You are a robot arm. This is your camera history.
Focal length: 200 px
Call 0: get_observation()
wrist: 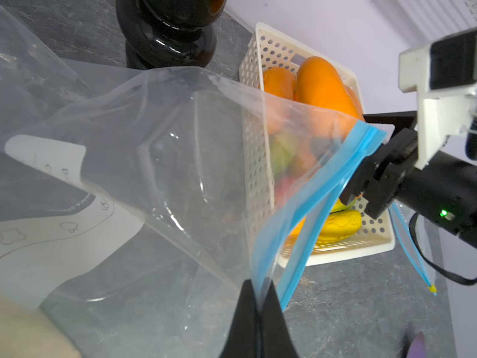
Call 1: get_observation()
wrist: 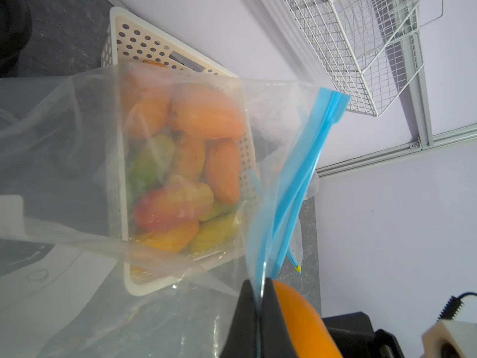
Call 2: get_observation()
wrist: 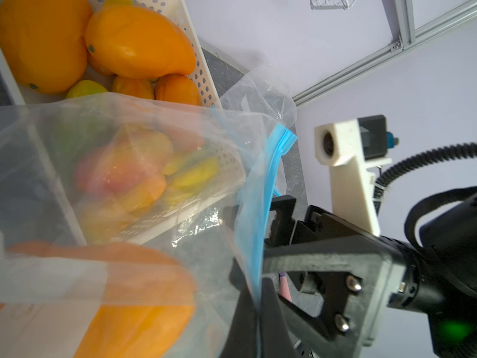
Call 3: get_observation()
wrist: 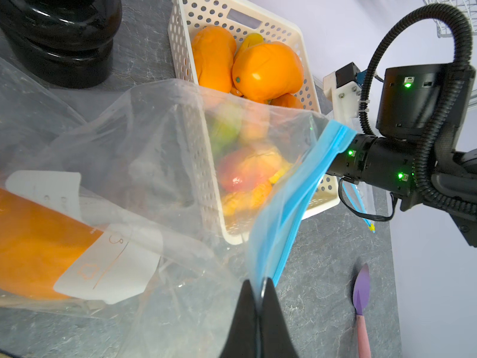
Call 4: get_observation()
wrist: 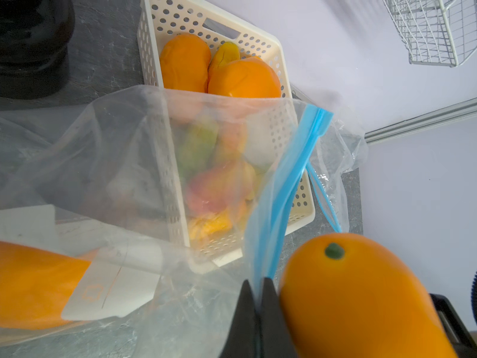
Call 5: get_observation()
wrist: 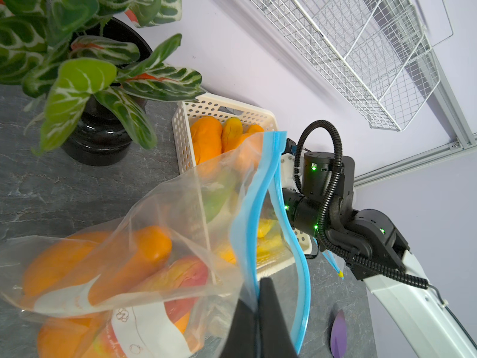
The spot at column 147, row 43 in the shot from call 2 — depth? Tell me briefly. About 254 millimeters from the camera.
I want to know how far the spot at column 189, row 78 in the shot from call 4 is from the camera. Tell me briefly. 296 millimeters or so.
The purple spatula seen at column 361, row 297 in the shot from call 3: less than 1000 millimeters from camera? Yes
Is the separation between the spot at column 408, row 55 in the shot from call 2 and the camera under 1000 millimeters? Yes
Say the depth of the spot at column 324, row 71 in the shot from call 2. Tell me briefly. Looks like 692 millimeters.
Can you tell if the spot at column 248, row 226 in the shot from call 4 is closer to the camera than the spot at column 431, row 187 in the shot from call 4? Yes
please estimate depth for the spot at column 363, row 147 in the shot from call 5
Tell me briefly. Around 698 millimeters.
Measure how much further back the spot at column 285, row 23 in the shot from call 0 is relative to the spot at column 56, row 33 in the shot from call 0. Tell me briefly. Just about 160 millimeters.
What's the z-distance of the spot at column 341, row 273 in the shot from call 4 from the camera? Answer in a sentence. The spot at column 341, row 273 in the shot from call 4 sits about 71 millimeters away.
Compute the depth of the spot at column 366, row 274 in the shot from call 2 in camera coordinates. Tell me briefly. About 95 millimeters from the camera.
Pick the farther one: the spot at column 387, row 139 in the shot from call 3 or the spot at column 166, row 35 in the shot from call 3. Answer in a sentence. I'd go with the spot at column 166, row 35 in the shot from call 3.
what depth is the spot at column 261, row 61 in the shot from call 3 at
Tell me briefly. About 288 millimeters.
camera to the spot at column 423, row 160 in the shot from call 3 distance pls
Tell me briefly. About 158 millimeters.
